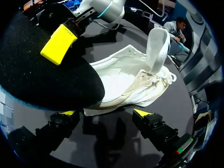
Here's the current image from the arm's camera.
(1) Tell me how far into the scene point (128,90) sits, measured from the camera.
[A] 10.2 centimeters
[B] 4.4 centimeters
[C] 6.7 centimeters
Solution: [A]
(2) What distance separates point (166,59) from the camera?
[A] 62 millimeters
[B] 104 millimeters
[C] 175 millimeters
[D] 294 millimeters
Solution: [D]
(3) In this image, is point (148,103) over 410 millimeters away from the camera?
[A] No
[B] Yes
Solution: [A]
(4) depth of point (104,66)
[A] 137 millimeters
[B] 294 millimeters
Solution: [A]
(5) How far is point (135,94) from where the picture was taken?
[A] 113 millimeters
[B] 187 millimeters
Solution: [A]
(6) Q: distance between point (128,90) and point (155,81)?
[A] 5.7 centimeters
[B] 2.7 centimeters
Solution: [A]
